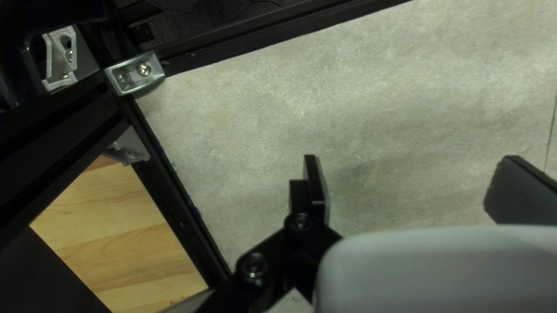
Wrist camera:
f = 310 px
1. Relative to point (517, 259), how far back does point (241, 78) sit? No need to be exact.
6 inches
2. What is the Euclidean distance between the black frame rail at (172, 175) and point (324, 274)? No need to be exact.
8 inches
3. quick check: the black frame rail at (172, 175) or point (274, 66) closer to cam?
point (274, 66)
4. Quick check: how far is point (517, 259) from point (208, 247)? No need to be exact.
10 inches
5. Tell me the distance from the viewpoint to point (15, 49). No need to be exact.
8 inches
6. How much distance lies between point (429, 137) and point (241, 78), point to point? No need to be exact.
6 inches
